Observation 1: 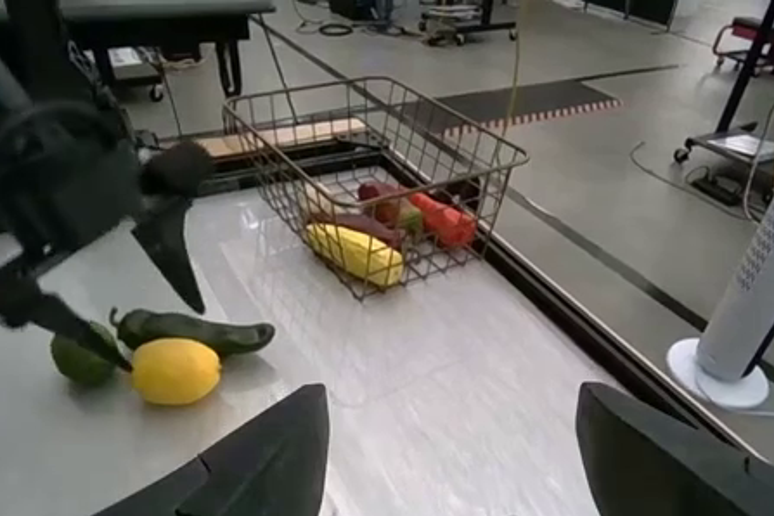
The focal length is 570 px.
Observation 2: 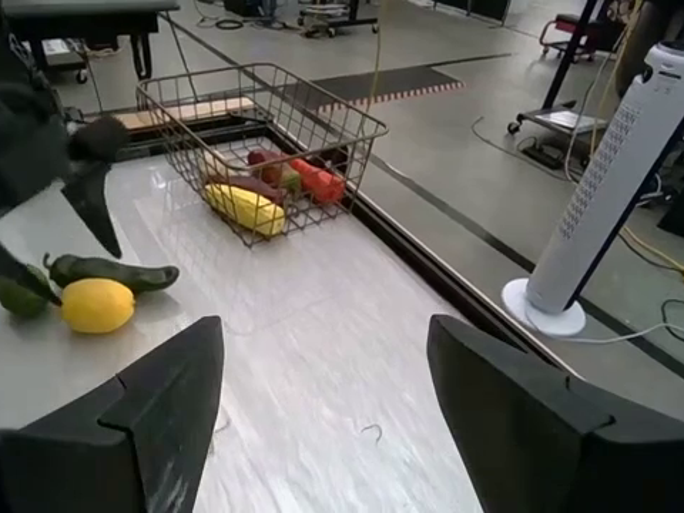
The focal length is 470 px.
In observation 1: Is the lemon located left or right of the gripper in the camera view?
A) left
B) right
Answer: A
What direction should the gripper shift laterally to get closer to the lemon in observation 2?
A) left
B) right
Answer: A
